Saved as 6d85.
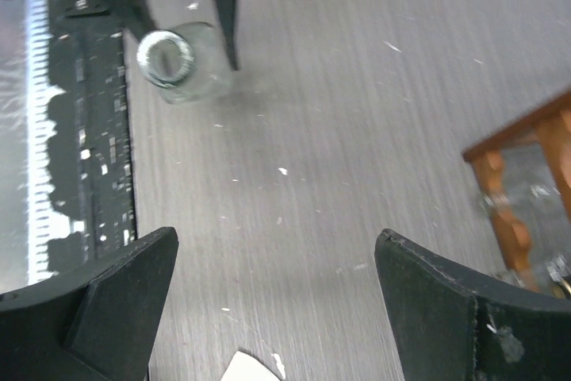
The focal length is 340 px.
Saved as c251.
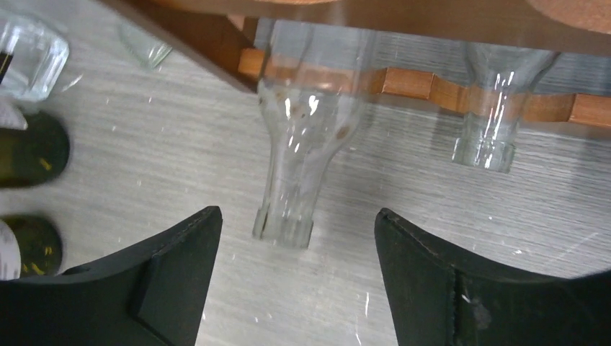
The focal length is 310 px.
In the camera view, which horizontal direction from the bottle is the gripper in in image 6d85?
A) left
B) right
B
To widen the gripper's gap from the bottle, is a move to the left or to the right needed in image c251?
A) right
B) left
A
